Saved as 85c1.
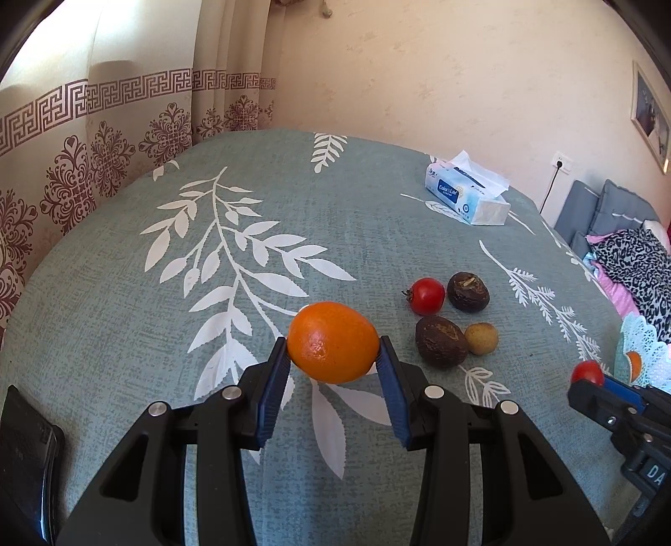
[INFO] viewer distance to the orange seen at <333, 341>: 0.102 m
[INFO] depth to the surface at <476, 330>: 0.162 m
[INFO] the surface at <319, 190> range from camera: 0.316 m
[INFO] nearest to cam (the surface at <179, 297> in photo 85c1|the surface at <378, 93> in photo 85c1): the surface at <179, 297> in photo 85c1
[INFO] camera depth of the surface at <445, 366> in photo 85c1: 0.148 m
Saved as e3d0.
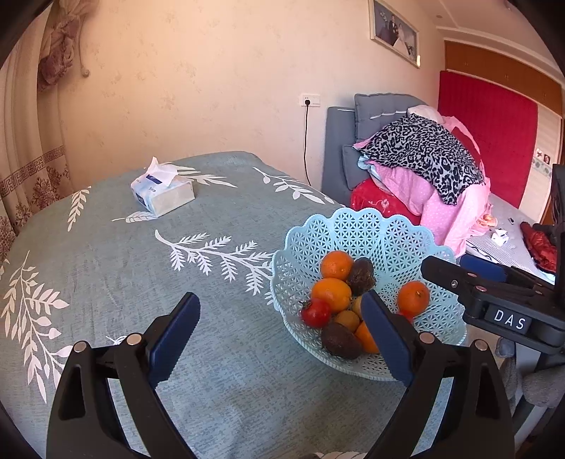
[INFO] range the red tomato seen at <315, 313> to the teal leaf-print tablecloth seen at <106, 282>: 0.272 m
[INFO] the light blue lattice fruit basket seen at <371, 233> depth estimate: 0.272 m
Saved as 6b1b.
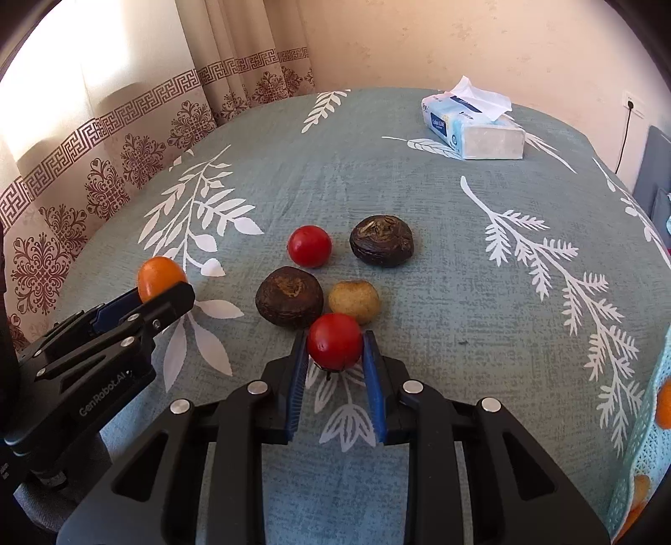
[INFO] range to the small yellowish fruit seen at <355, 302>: 0.134 m
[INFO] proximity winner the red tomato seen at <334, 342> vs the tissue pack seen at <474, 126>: the red tomato
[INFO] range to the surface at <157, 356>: 0.150 m
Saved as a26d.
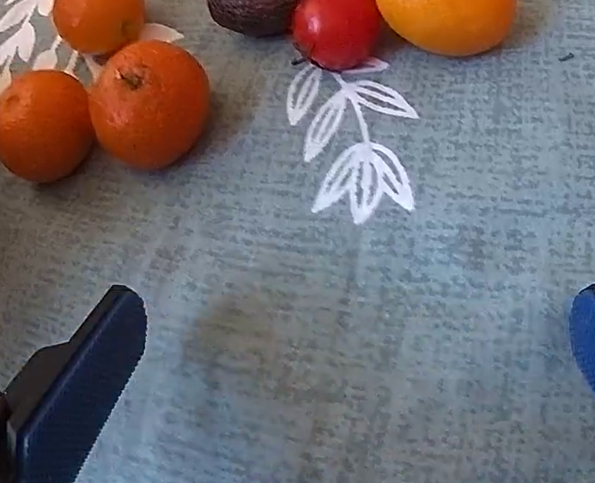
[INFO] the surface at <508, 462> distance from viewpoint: 0.101 m
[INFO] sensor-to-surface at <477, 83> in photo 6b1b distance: 0.668 m
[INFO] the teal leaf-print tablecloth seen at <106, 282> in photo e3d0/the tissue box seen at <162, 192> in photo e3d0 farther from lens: the tissue box
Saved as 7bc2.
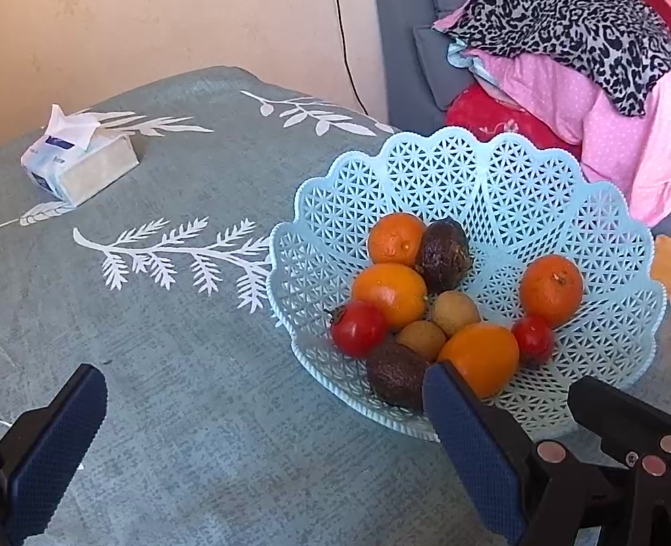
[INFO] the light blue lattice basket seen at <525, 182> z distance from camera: 0.261 m
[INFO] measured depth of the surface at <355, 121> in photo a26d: 0.151 m
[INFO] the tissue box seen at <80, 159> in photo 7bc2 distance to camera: 0.337 m
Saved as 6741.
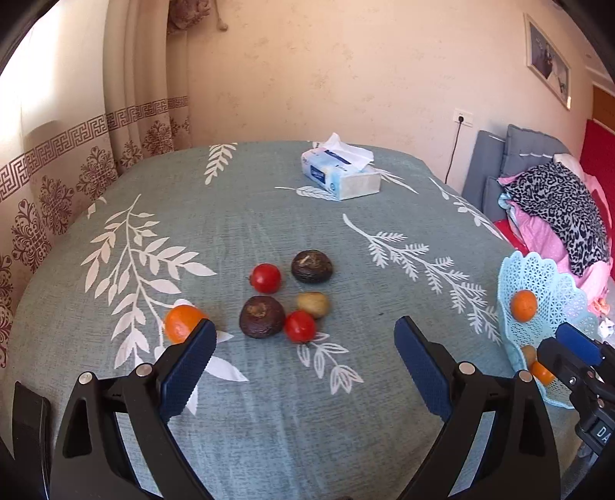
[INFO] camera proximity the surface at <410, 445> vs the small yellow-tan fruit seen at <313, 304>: the surface at <410, 445>
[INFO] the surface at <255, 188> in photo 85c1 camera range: 0.297 m
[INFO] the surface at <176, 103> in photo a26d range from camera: 0.144 m
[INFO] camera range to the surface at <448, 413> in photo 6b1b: 0.062 m
